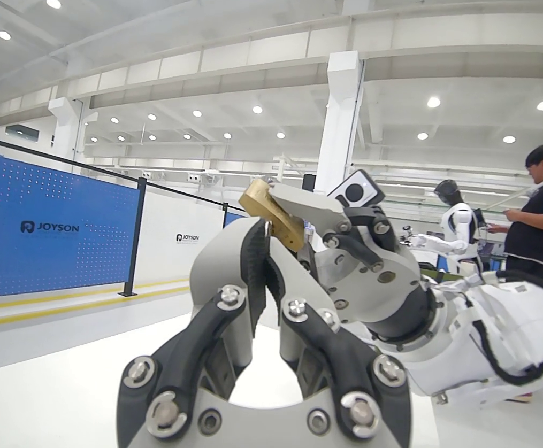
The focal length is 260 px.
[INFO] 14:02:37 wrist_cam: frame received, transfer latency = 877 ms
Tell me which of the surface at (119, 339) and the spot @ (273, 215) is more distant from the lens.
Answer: The surface at (119, 339).
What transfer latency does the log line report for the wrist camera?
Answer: 877 ms
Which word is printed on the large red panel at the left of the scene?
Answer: The panel is blue; it reads "JOYSON".
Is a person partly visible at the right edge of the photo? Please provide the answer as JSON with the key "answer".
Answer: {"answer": "yes"}
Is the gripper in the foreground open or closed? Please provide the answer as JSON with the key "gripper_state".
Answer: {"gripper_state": "closed"}
